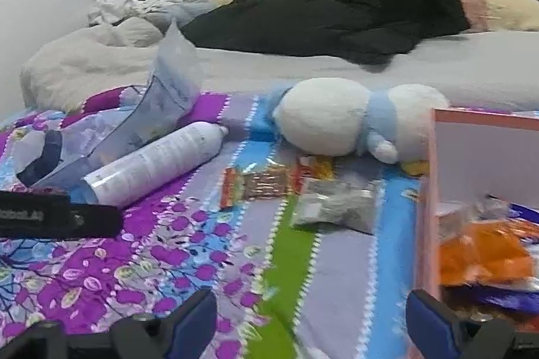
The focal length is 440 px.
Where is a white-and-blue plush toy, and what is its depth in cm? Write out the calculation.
Position in the image: (325, 116)
Edges: (354, 152), (360, 84)
Size in the image = sqrt((360 - 354)^2 + (152 - 84)^2) = 68 px
Real size: about 8.9 cm
Depth = focal length * real size / size in the image = 440 * 8.9 / 68 = 57.6 cm
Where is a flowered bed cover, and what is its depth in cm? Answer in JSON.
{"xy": [309, 337], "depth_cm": 32.7}
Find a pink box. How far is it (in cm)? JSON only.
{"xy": [527, 160], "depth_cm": 44.1}
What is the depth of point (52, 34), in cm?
142.0
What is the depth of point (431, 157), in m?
0.35
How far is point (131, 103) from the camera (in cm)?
69.4
